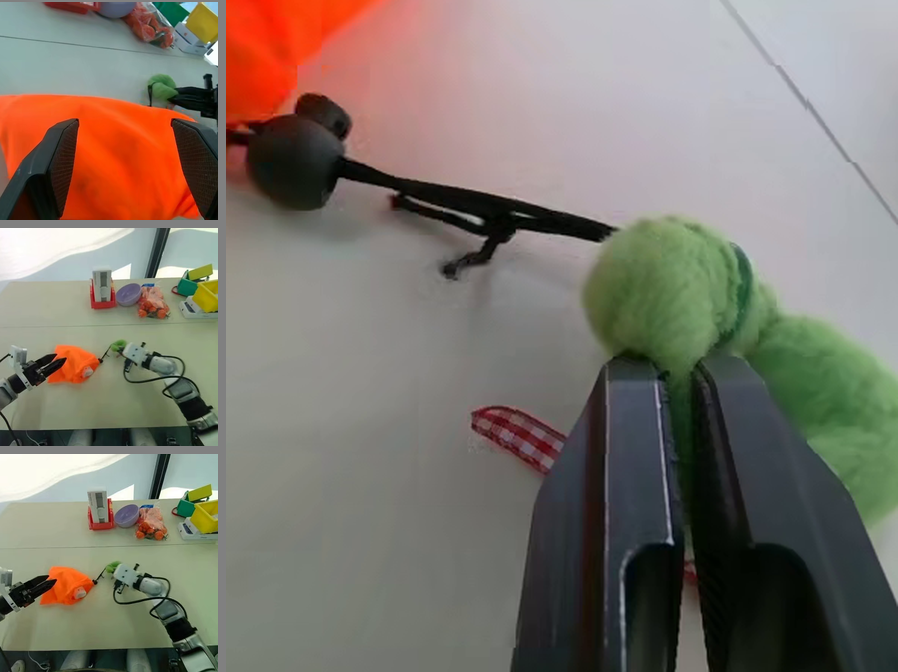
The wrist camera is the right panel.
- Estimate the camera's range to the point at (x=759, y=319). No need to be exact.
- 11 cm, roughly.
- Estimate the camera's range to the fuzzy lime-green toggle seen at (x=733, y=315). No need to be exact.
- 10 cm, roughly.
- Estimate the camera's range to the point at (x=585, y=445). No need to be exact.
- 7 cm, roughly.
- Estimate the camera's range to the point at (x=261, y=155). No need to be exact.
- 12 cm, roughly.
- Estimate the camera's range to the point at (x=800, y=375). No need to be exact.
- 11 cm, roughly.
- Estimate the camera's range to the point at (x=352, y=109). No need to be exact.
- 14 cm, roughly.
